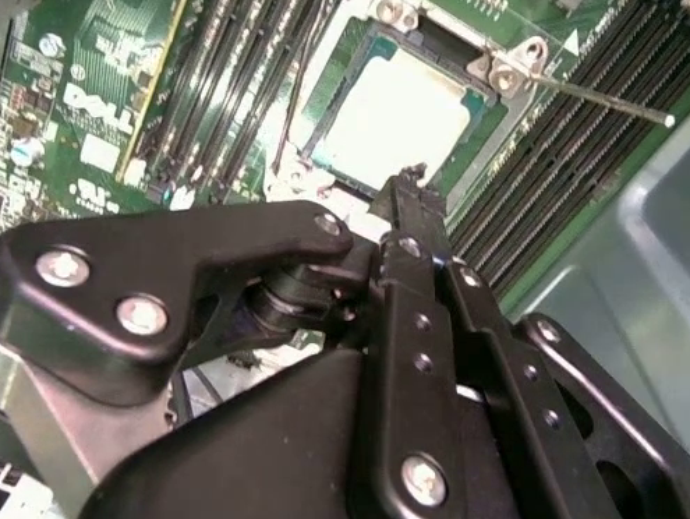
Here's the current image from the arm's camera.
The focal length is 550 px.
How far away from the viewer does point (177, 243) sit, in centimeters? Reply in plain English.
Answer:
Approximately 8.8 cm.
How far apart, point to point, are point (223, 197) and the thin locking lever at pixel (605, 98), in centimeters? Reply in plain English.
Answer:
Close to 14.2 cm.
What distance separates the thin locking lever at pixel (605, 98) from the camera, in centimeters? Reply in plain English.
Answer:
Looks like 14.4 cm.
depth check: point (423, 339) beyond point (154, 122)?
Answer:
No.
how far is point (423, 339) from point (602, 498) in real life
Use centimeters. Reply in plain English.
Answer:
roughly 3.5 cm
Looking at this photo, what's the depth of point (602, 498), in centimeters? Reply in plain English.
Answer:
It's about 7.6 cm away.
